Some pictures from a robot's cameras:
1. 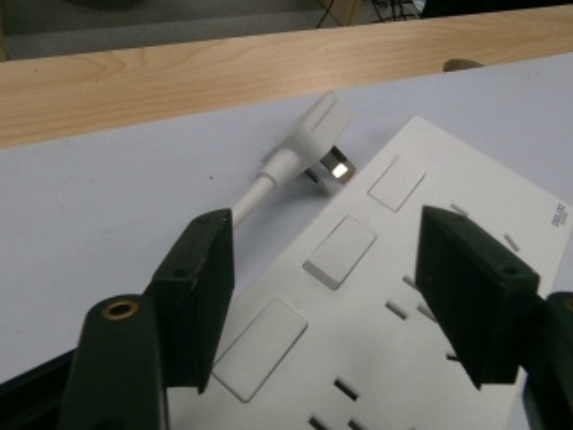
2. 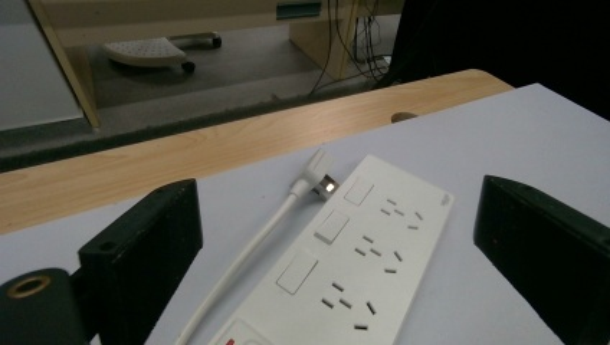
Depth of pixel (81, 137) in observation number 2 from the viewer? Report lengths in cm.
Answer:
About 123.1 centimeters
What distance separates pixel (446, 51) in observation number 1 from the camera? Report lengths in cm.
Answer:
About 32.6 centimeters
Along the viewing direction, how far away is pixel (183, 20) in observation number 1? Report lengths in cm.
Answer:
About 140.6 centimeters
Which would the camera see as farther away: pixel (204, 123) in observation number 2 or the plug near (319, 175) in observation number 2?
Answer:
Pixel (204, 123) in observation number 2
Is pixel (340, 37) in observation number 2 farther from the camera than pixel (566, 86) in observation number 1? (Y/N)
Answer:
Y
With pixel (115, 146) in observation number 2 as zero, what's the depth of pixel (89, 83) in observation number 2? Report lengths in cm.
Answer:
About 19.9 centimeters
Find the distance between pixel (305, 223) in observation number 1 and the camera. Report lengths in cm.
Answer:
About 17.3 centimeters
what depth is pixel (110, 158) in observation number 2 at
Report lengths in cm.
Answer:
About 31.8 centimeters
